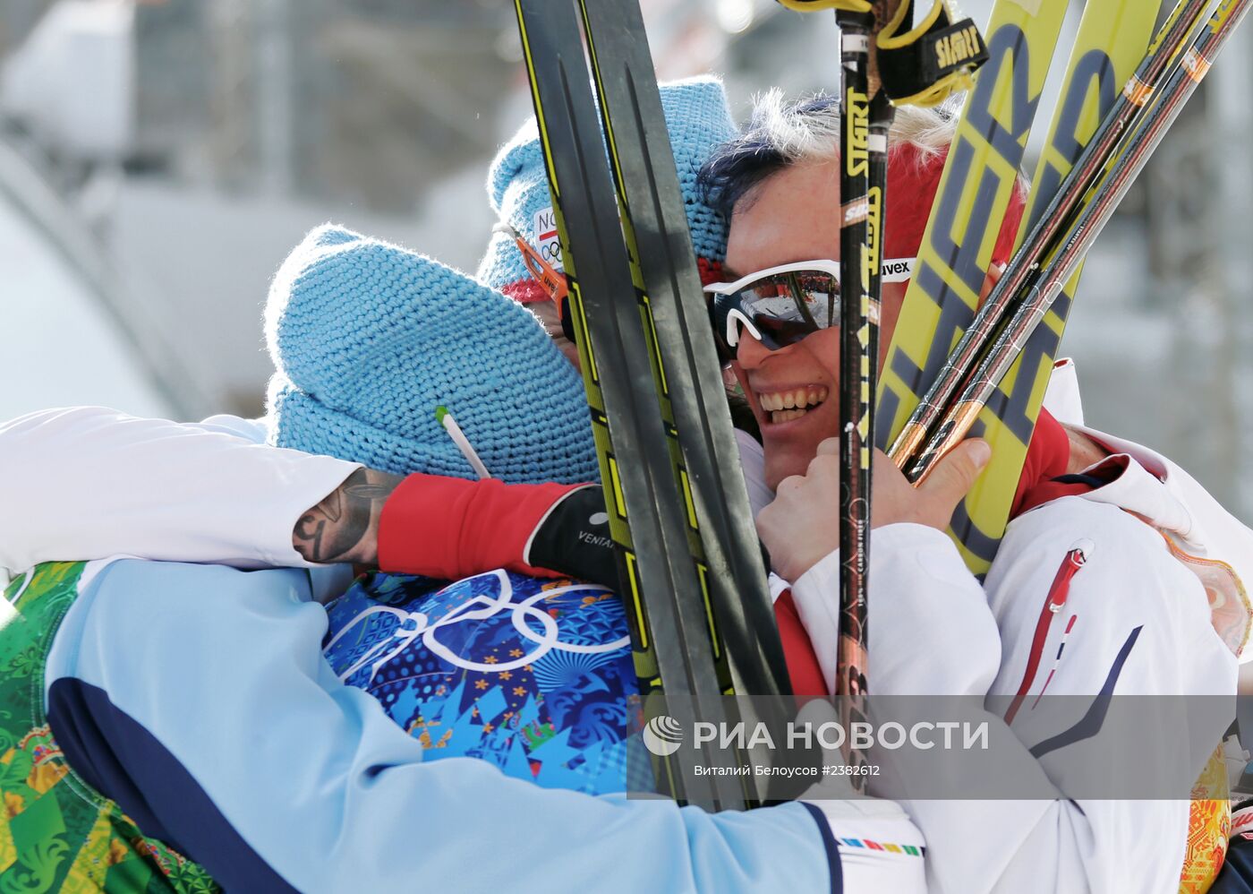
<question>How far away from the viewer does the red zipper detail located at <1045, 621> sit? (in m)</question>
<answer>The camera is 1.245 metres from the red zipper detail located at <1045, 621>.</answer>
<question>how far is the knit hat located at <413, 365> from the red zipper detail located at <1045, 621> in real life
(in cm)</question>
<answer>They're about 46.8 centimetres apart.</answer>
